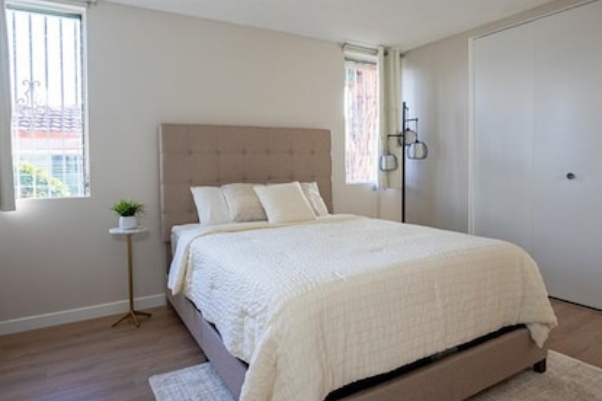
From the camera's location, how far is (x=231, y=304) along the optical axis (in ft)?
5.79

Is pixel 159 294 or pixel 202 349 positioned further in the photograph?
pixel 159 294

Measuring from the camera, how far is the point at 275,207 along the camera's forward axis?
3.06 m

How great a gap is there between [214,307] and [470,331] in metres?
1.23

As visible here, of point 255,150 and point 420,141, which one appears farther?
point 420,141

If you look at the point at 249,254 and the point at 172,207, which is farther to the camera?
the point at 172,207

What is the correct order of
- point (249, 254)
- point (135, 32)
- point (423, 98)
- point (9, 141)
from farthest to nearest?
point (423, 98) > point (135, 32) > point (9, 141) > point (249, 254)

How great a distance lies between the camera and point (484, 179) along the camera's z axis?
384 cm

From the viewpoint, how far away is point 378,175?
4.43 metres

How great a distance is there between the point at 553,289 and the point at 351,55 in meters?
2.98

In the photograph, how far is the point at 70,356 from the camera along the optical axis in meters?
2.46

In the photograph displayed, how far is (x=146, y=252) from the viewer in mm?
3215

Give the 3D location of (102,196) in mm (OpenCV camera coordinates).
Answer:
(-1561, -36, 3033)

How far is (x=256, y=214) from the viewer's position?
10.1ft

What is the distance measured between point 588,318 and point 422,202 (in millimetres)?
1899

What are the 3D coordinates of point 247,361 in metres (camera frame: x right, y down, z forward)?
(-0.22, 0.65, 1.63)

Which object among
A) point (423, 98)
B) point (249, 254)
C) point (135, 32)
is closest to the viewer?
point (249, 254)

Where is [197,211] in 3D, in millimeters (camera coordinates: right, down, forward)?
(-861, 81, 3209)

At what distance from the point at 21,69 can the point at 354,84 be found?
312cm

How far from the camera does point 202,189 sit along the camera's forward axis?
124 inches

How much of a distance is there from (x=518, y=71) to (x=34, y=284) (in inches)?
170

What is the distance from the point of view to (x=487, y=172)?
3.80m

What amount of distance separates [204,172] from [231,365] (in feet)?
6.07
